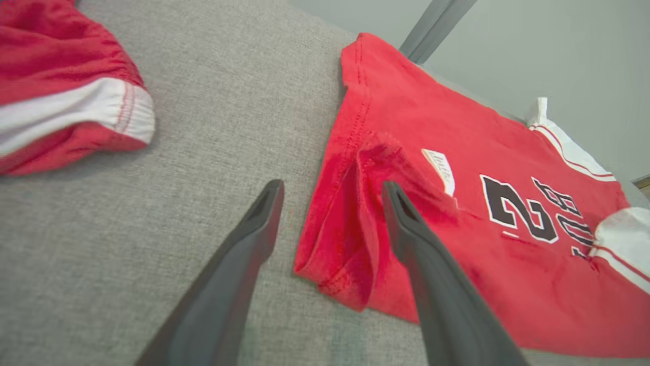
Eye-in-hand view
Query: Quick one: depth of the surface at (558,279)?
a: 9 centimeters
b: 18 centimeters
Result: b
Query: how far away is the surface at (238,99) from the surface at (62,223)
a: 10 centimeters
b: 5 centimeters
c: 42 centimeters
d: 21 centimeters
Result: a
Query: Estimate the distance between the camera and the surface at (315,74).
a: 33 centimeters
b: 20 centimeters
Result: b
